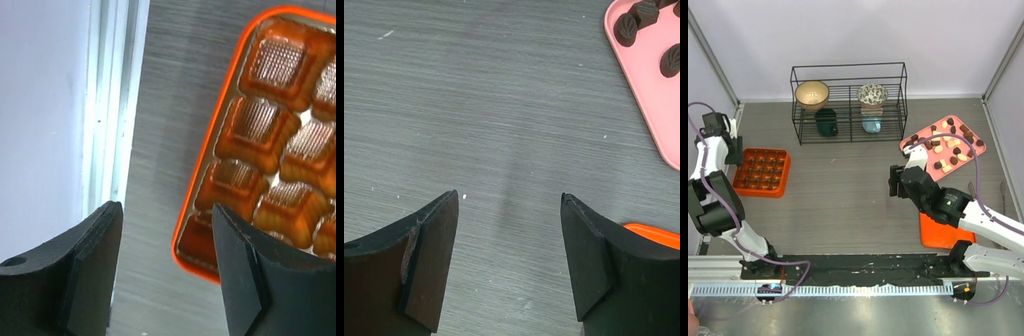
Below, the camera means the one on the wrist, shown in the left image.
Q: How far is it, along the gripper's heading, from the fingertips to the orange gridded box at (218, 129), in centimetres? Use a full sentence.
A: Moving straight along its axis, the tool tip reaches the level of the orange gridded box at (218, 129) after 5.2 centimetres.
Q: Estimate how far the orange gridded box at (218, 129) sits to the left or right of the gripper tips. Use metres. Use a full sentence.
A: The lateral offset of the orange gridded box at (218, 129) from the gripper fingertips is 0.033 metres to the right.
